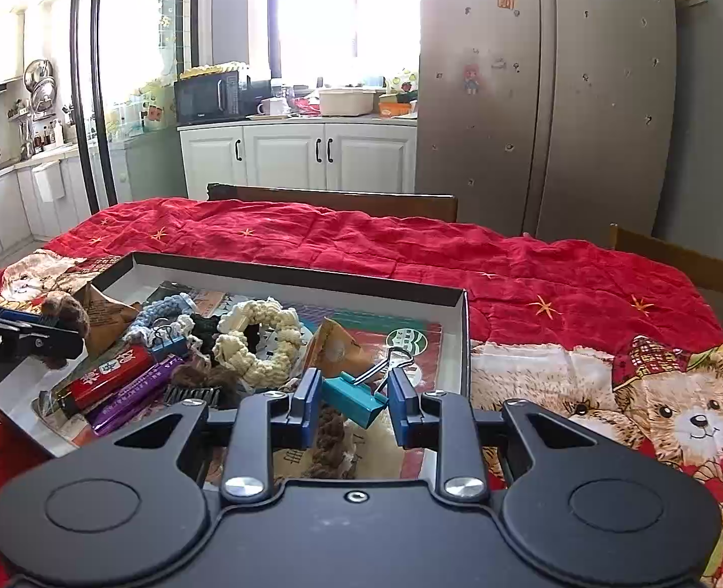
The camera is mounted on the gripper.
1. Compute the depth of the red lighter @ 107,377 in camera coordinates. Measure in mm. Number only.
211
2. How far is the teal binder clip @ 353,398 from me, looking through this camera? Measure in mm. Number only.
137
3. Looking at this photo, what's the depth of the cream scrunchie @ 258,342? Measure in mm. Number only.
245
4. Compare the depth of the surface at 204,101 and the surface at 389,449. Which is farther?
surface at 204,101
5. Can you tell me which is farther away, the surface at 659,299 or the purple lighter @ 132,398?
surface at 659,299
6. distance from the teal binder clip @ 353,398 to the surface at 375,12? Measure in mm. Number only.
2198
